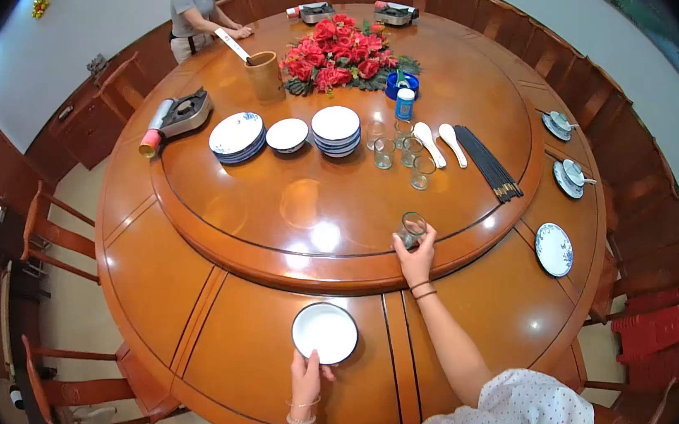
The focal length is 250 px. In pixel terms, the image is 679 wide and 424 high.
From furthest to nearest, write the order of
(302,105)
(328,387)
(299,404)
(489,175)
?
(302,105) → (489,175) → (328,387) → (299,404)

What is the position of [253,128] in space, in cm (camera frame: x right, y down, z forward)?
(-23.6, -23.4, 65.1)

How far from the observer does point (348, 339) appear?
381mm

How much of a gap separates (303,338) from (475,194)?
20.19 inches

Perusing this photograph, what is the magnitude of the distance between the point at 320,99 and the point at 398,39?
715 mm

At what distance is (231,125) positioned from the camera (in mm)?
660

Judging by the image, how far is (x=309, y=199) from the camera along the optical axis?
0.590 metres

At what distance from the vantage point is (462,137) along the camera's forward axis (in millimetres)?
642

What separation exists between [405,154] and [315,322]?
0.444m

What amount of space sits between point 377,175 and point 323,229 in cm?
19.5

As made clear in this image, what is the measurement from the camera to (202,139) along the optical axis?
2.341ft

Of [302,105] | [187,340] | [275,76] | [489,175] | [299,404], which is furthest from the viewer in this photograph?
[302,105]

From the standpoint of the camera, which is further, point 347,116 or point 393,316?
point 347,116

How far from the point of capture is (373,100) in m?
0.768

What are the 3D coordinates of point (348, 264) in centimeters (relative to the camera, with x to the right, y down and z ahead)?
(1.9, 10.6, 50.1)

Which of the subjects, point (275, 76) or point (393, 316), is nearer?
point (393, 316)

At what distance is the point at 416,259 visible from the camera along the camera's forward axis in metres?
0.449

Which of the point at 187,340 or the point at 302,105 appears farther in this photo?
the point at 302,105

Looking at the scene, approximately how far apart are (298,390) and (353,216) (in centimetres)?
37.4

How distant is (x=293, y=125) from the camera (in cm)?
64.1

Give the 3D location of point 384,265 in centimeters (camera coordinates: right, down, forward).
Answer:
(9.0, 10.5, 49.2)

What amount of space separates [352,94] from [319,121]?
28.2cm

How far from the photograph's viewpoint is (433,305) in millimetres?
398
